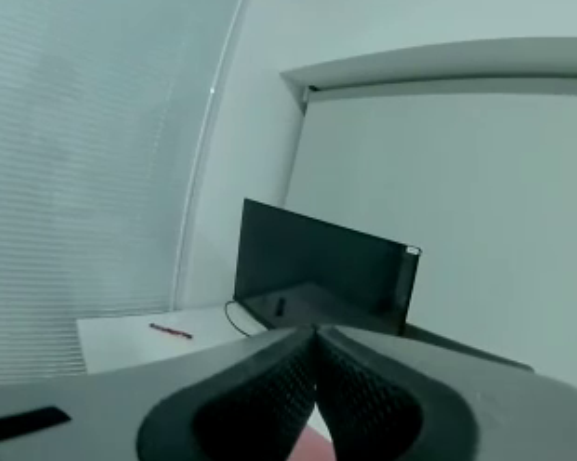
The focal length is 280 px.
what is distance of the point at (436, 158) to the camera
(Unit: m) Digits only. 0.808
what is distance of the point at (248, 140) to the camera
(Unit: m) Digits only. 1.132
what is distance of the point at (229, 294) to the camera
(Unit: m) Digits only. 1.247
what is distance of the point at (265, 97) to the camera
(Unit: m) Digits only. 1.128
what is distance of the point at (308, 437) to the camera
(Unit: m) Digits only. 0.579
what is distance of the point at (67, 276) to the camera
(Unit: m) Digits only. 0.820
